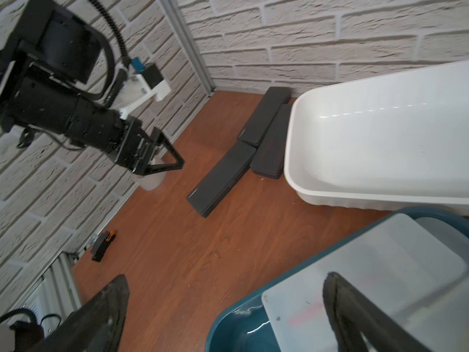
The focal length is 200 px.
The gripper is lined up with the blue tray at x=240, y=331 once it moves 1.8 centimeters right and 24.7 centimeters down.
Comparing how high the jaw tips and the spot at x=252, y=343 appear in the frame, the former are higher.
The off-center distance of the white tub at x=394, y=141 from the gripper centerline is 30.4 centimeters right.
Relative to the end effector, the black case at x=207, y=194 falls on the left.
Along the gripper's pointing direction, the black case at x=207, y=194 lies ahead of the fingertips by 32.4 centimeters.
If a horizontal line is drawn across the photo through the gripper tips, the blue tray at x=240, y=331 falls below it.
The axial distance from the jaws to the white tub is 28.8 centimeters.
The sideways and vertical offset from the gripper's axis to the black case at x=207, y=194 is 5.1 centimeters left and 15.8 centimeters down.
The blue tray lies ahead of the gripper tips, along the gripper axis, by 10.5 centimeters.
